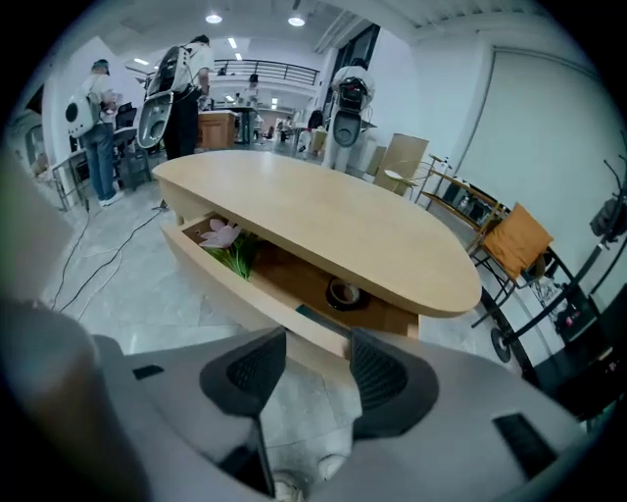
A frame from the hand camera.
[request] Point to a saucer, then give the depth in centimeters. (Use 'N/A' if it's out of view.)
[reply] N/A
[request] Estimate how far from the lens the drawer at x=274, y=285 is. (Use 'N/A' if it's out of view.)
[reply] 21.6 cm.
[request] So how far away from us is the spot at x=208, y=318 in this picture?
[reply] 42.9 cm.
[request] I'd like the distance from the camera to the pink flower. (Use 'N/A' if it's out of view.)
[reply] 19.0 cm.
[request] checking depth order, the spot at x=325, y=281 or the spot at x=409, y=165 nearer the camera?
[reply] The spot at x=325, y=281.
